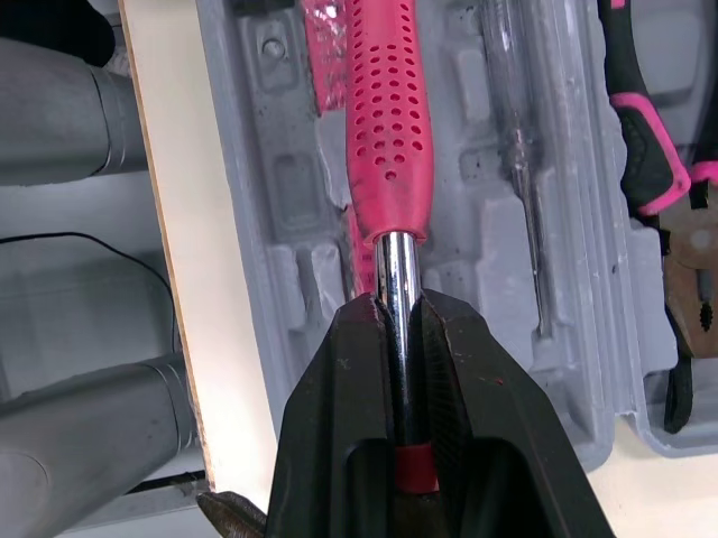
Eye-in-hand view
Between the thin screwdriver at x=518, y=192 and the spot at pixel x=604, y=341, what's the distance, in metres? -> 0.061
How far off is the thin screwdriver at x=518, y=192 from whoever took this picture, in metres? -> 0.156
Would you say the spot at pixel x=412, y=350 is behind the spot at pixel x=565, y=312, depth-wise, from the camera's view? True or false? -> false
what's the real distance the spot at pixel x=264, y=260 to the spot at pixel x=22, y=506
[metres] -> 0.236
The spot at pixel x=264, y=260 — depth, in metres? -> 0.156
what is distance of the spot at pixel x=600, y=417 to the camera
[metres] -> 0.156
